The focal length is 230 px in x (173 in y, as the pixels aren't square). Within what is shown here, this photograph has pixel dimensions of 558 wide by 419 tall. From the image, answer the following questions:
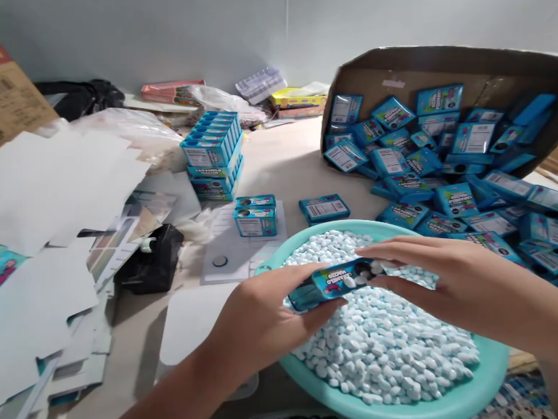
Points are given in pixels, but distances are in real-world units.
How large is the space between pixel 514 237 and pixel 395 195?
0.849 ft

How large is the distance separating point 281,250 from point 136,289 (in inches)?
10.38

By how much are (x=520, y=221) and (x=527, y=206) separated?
0.195 feet

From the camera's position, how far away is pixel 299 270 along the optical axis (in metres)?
0.21

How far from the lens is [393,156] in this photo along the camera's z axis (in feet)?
1.88

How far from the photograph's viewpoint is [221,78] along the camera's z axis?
1.28 m

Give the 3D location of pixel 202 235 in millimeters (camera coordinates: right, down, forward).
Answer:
(-162, 73, 505)

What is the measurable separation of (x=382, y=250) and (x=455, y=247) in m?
0.05

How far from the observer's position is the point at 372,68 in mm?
563

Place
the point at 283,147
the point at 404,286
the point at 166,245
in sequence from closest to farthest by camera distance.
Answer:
the point at 404,286
the point at 166,245
the point at 283,147

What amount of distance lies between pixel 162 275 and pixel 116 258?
0.264ft

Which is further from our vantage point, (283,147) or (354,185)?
(283,147)

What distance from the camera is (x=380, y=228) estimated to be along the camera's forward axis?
16.14 inches

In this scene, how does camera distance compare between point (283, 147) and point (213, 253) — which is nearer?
point (213, 253)

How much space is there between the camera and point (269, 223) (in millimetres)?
453

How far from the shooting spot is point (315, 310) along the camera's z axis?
0.21 meters

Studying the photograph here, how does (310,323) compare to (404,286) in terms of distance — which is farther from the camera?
(310,323)

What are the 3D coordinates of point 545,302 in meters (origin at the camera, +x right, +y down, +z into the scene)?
(0.157, 0.073, 0.130)

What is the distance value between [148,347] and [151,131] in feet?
1.92

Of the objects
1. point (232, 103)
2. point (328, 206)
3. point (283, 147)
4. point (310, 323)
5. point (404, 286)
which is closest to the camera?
point (404, 286)

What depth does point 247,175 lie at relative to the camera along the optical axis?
0.66 metres

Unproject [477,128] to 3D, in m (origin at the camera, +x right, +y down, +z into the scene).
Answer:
(0.487, -0.263, 0.534)

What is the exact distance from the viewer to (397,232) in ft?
1.35
